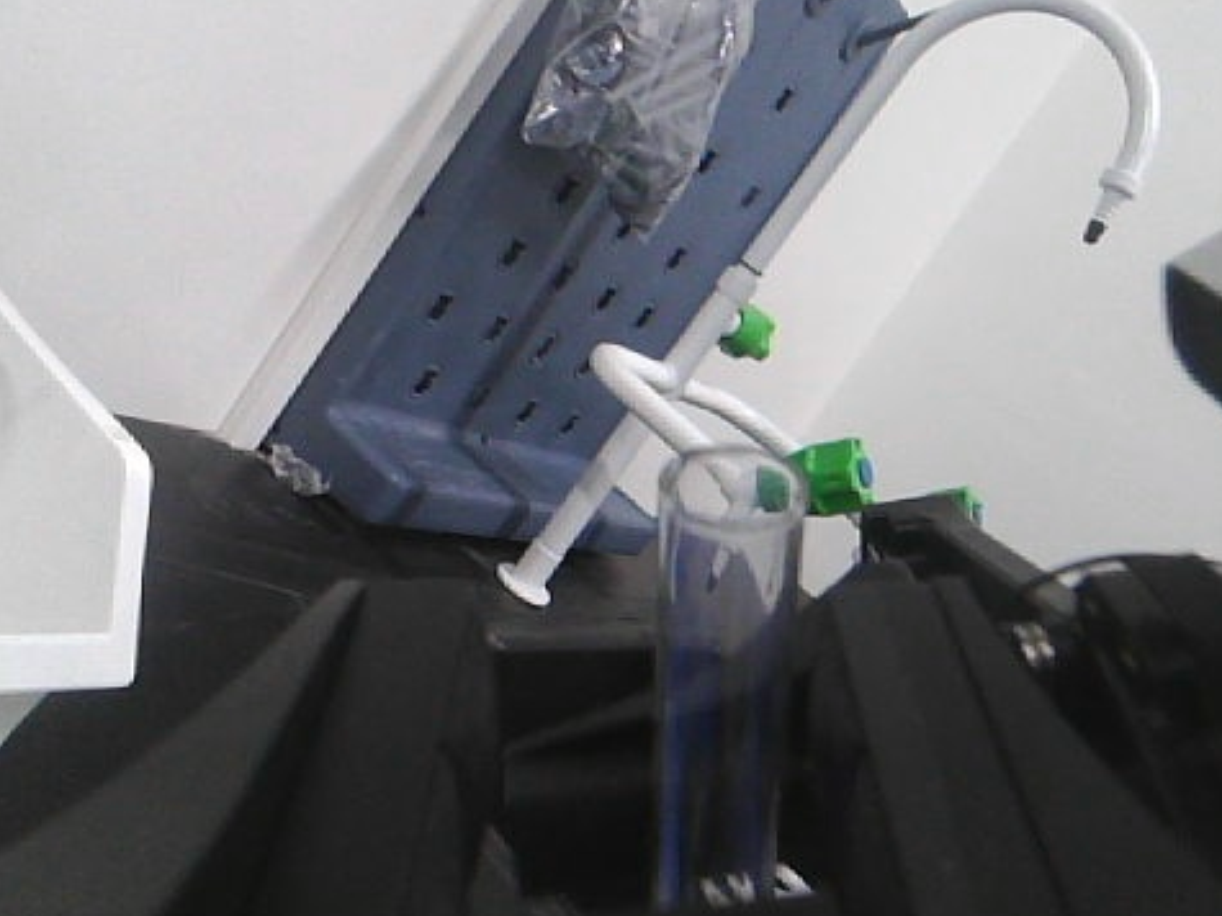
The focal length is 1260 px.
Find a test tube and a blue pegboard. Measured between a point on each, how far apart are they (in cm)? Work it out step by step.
Test tube: at (734, 503), depth ~ 12.4 cm
Blue pegboard: at (448, 412), depth ~ 92.6 cm
Gap across the image ~ 15.5 cm
Depth gap = 92.6 - 12.4 = 80.2 cm
Total distance = sqrt(gap across the image**2 + depth gap**2) = sqrt(15.5**2 + 80.2**2) = 81.7 cm
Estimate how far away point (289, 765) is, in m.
0.085
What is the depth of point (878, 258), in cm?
142.7
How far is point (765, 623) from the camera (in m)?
0.127
